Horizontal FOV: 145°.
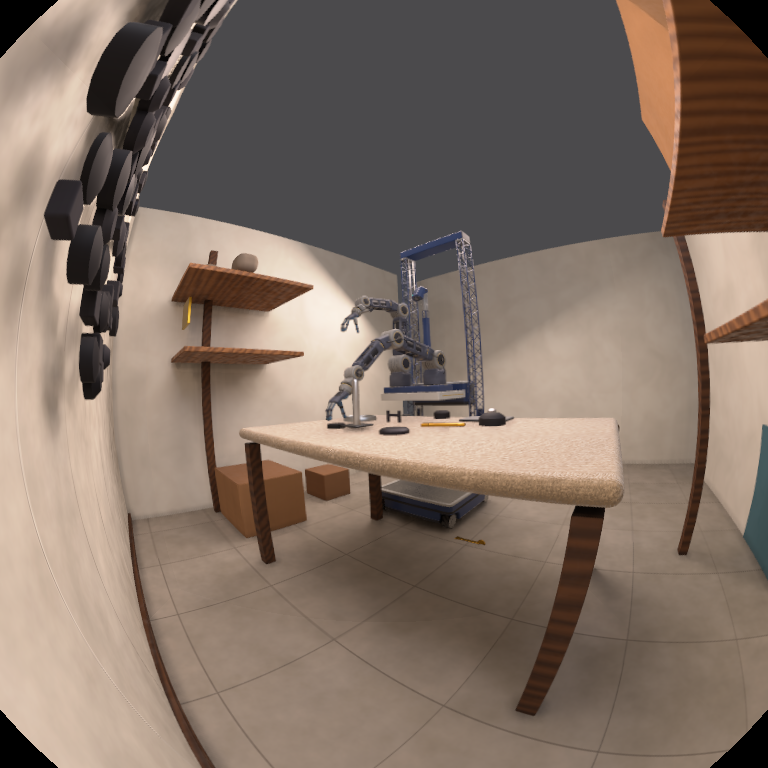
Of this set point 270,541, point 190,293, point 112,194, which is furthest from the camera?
point 190,293

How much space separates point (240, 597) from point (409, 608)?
2.309 ft

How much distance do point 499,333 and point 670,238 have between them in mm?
2334

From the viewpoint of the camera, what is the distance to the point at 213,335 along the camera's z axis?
2037 mm

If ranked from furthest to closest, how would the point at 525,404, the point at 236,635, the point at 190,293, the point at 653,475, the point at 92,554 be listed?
the point at 525,404, the point at 653,475, the point at 190,293, the point at 236,635, the point at 92,554

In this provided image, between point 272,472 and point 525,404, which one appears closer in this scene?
point 272,472

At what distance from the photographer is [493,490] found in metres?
0.494

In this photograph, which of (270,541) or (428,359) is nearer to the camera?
(270,541)

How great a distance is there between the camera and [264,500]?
1.293 m

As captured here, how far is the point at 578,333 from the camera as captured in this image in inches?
105.31

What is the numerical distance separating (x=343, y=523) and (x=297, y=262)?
7.415 feet

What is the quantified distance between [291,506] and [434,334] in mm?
2875

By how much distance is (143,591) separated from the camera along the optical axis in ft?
2.651

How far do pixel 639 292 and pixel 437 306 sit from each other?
2.511m

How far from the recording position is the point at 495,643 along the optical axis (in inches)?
27.30

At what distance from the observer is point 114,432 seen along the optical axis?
1434 millimetres

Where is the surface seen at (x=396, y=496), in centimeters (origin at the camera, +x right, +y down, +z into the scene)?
(8.2, 73.4, 188.8)

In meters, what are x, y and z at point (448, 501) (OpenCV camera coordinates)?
(0.381, 0.694, 1.673)

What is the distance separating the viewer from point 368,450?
775 millimetres

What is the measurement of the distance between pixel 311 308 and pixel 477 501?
2.165m

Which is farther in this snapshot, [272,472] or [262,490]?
[272,472]

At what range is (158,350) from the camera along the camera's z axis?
67.51 inches

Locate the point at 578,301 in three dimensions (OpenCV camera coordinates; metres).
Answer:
(2.040, -0.865, 2.650)
